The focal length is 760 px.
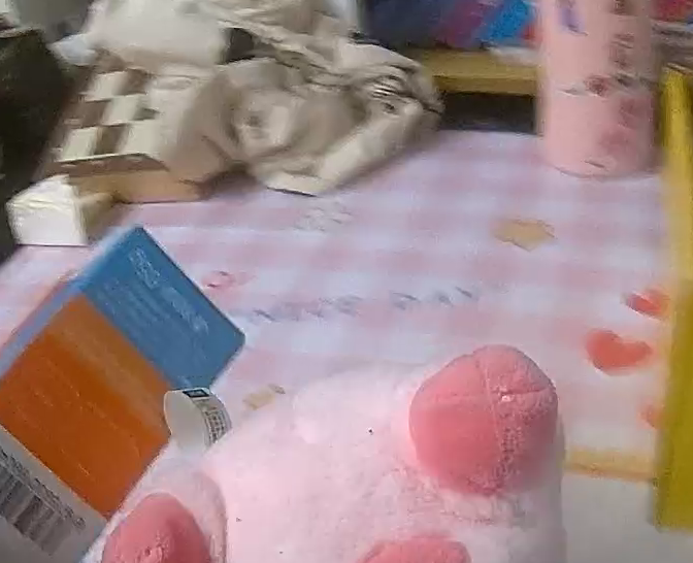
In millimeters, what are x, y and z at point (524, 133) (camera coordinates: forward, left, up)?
(610, -142, 124)

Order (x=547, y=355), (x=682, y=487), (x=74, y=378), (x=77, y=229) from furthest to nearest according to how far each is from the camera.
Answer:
(x=77, y=229) > (x=547, y=355) > (x=682, y=487) > (x=74, y=378)

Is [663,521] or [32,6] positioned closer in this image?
[663,521]

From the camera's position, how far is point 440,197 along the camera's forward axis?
0.54 m

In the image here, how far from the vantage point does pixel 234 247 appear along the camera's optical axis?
0.52 meters

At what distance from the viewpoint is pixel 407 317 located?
426 millimetres

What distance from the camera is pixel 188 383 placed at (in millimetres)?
172

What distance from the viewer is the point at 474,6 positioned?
0.66m

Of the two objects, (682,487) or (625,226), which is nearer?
(682,487)

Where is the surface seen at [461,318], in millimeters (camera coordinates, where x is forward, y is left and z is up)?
(418, -62, -19)

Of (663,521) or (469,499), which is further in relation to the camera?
(663,521)

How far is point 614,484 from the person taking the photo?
1.004 ft

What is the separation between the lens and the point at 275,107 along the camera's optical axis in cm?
57.2

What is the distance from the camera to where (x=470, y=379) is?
0.340 feet

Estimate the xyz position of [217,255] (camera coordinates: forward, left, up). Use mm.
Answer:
(520, 87, 19)

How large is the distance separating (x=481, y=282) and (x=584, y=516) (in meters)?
0.18

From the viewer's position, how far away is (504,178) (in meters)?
0.55

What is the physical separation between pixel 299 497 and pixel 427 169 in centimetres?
48.9

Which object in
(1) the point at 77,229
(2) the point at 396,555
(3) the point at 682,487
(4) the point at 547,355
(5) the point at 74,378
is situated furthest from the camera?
(1) the point at 77,229

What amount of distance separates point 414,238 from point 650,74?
205mm

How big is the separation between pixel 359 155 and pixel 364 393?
0.47m

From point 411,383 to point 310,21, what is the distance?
21.24 inches

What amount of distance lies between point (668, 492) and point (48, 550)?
227 millimetres
